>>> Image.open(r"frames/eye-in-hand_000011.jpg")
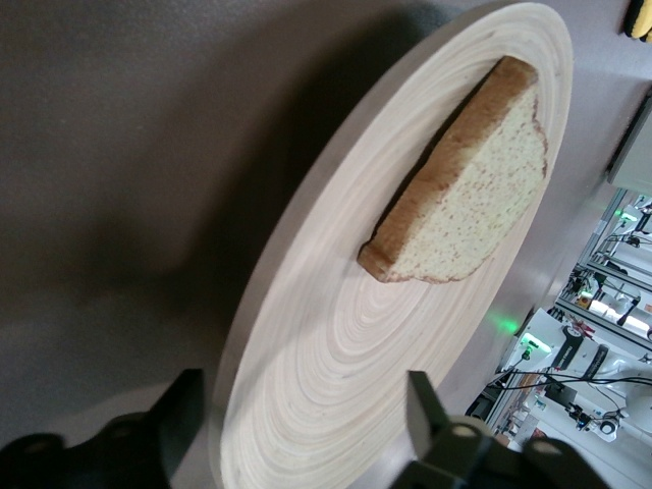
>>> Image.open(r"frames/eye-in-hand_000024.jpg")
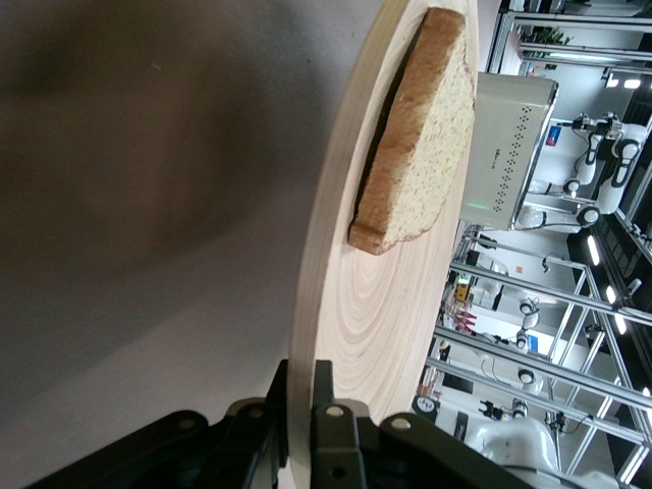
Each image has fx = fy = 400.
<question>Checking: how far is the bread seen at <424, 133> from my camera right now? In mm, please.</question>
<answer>150 mm</answer>
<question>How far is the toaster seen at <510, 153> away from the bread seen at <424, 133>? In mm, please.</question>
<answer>558 mm</answer>
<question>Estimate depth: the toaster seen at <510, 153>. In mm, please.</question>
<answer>634 mm</answer>
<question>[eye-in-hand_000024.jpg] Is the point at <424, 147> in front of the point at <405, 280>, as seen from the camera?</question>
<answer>yep</answer>
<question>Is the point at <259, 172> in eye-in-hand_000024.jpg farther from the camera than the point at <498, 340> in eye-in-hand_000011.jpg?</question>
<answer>nope</answer>
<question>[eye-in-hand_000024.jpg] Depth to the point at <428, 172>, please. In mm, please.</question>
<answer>174 mm</answer>
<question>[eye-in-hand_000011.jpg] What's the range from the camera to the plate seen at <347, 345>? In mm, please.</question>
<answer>239 mm</answer>
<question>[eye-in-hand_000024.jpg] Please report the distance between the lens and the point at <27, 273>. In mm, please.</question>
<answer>130 mm</answer>
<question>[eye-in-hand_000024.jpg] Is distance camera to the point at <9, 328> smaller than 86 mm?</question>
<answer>nope</answer>
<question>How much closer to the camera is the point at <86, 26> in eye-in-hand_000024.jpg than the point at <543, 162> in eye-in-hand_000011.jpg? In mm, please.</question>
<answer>123 mm</answer>
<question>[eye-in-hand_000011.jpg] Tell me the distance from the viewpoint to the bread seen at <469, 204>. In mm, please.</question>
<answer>211 mm</answer>
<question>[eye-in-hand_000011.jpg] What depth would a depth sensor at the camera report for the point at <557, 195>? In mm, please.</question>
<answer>646 mm</answer>
